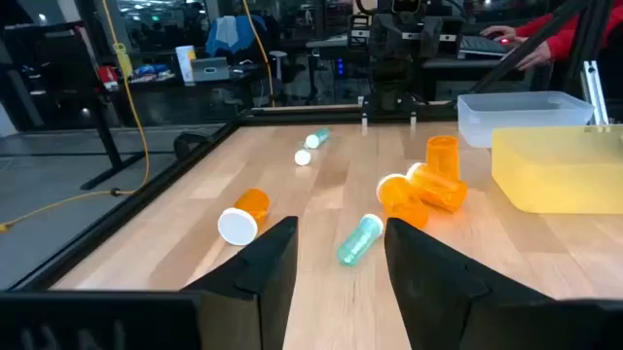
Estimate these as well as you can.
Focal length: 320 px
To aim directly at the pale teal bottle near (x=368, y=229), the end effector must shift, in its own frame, down.
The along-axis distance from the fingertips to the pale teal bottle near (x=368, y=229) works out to 20 centimeters.
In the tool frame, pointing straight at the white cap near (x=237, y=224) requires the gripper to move down.
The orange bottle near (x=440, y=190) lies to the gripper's right.
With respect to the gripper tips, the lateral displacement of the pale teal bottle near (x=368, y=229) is 5 centimeters to the right.
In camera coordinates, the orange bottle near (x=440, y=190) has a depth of 39 centimeters.
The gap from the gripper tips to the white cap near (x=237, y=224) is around 27 centimeters.
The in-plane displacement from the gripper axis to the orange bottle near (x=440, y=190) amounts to 14 centimeters to the right and 9 centimeters down.
